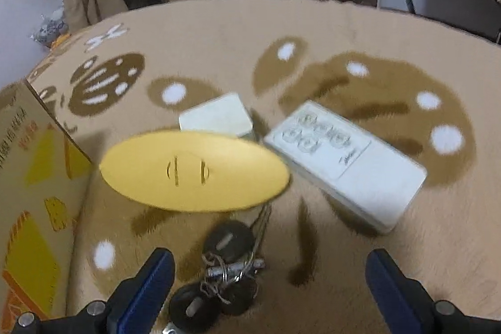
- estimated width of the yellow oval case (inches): 2.2
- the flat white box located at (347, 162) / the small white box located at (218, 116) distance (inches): 3.9
